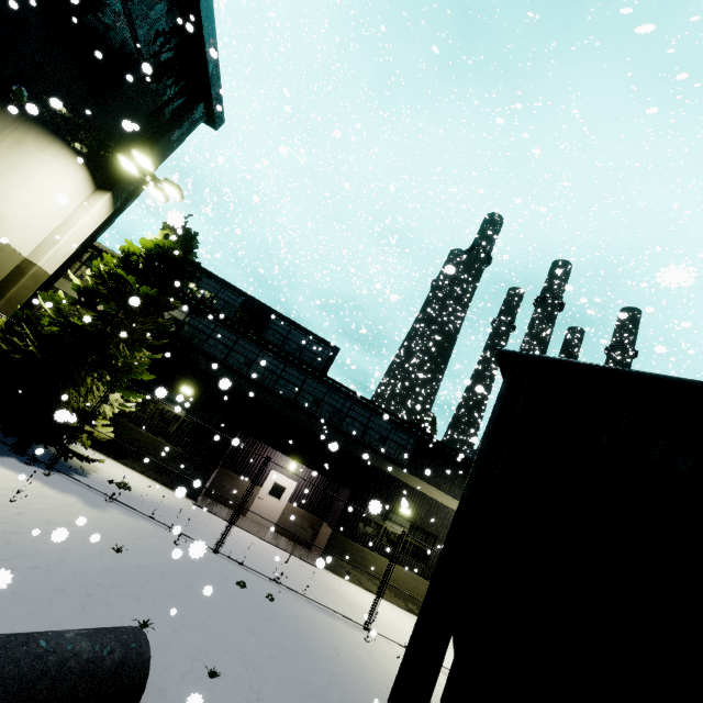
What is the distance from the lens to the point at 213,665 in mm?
5793

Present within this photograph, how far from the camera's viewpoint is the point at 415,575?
16750 mm

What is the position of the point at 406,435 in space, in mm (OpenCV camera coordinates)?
(2910, 4408, 18438)

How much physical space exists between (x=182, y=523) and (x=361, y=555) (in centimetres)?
852

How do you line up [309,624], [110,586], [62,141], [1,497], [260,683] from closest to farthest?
1. [260,683]
2. [110,586]
3. [1,497]
4. [309,624]
5. [62,141]

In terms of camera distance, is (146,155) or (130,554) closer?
(130,554)

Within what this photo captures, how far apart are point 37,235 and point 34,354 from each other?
15.0 ft

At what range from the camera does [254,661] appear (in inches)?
255

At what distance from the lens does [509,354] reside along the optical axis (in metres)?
2.02

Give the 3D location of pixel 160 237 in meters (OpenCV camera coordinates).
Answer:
(-7.71, -4.60, 14.23)

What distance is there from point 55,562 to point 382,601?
13.8 meters

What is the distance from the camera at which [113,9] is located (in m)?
10.8

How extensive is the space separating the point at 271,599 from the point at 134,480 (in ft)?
25.4

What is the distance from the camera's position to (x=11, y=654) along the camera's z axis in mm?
3525

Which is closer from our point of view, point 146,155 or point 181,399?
point 181,399

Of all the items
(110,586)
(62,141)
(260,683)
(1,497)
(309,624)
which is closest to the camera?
(260,683)

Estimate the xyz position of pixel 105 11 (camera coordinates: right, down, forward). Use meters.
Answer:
(-7.44, -10.31, 10.66)

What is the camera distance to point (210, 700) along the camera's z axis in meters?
5.04

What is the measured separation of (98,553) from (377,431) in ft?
41.6

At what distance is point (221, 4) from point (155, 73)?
4.06 metres

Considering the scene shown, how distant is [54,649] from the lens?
12.6 feet

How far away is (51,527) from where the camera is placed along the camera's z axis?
7219 mm

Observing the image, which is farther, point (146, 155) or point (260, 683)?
point (146, 155)
